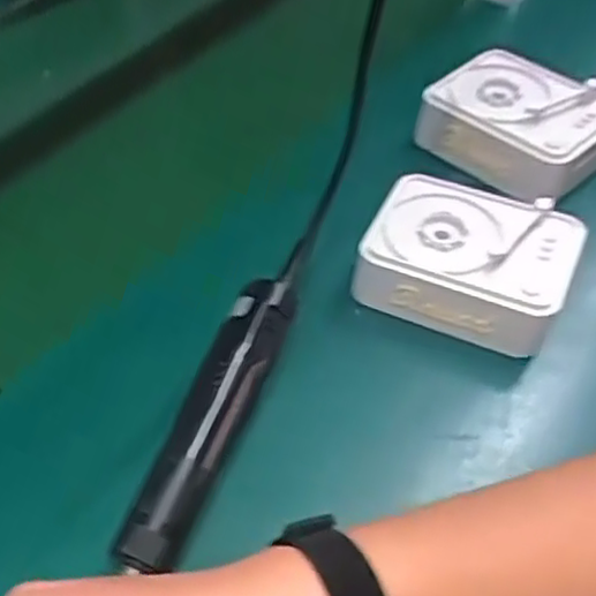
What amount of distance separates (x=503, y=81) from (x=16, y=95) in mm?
514

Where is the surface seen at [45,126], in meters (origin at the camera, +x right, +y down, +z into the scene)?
(-0.242, -0.163, 0.725)

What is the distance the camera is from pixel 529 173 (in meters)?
0.602

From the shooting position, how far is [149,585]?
287mm

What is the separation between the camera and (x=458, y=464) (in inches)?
18.13

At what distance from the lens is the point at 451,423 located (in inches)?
18.84

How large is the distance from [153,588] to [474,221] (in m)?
0.345

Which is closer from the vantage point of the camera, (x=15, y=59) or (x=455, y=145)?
(x=455, y=145)

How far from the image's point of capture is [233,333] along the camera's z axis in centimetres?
45.8

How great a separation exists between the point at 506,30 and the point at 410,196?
1.265ft

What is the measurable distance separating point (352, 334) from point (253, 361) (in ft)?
0.290

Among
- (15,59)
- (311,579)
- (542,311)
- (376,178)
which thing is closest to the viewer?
(311,579)

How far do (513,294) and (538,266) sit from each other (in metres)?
0.031

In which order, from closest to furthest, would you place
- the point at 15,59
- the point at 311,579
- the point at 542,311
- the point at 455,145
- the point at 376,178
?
the point at 311,579 < the point at 542,311 < the point at 376,178 < the point at 455,145 < the point at 15,59

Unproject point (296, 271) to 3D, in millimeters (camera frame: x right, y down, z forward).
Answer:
(-2, -16, 505)

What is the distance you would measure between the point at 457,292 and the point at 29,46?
21.40 inches

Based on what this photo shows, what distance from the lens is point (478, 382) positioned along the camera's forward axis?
1.657 ft

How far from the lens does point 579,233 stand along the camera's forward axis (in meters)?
0.529

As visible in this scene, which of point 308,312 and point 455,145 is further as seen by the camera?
point 455,145

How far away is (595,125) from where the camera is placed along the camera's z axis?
612 millimetres

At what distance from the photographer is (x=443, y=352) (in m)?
0.521

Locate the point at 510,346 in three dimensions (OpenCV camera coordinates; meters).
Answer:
(0.132, 0.033, 0.508)

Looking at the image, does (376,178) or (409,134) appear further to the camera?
(409,134)
